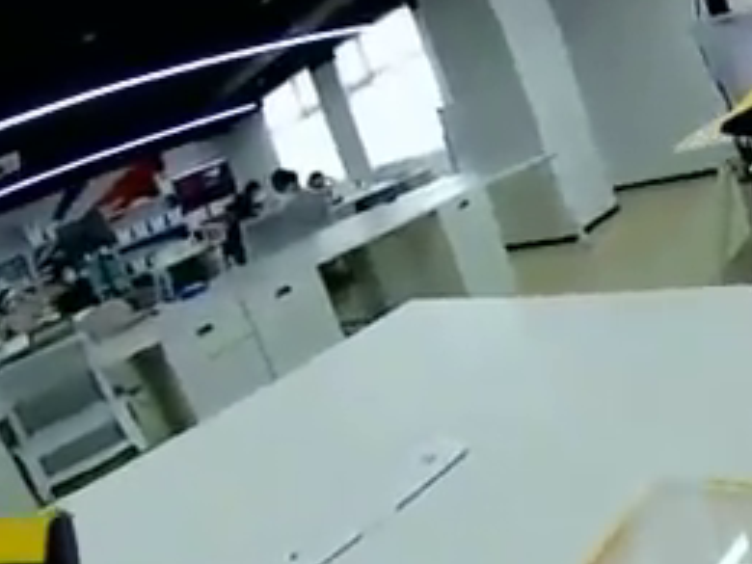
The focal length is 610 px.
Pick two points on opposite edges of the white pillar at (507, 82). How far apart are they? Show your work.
Actual size ~ 103.5 cm
Edges: (446, 102), (570, 63)
Apparent size = sqrt((570 - 446)**2 + (102 - 63)**2) = 130 px
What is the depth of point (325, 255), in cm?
289.3
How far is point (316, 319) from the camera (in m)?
2.680
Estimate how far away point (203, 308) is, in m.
2.678
